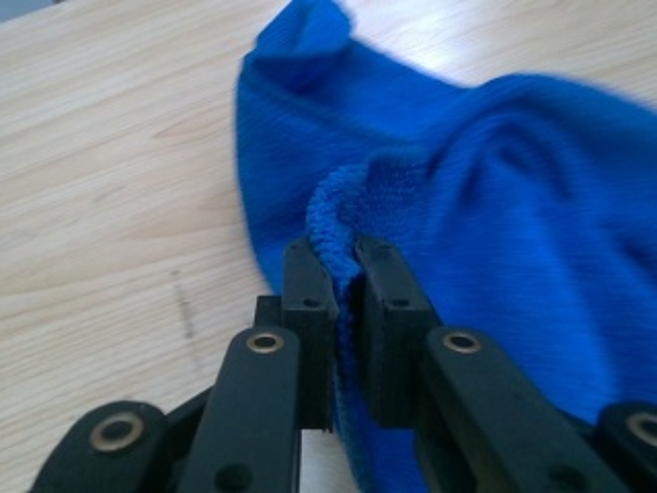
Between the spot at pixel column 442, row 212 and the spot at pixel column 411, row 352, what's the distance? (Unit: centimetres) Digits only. 8.7
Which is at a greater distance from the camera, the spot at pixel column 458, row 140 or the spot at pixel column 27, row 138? spot at pixel column 27, row 138
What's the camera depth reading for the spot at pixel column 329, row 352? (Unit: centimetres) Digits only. 7.8
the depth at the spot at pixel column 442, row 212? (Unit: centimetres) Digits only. 15.5
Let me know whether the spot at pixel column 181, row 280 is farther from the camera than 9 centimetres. Yes
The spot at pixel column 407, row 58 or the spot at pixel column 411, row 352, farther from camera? spot at pixel column 407, row 58
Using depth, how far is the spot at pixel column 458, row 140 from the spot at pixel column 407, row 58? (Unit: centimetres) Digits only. 8.6
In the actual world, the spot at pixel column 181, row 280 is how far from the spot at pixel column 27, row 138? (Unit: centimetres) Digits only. 13.3
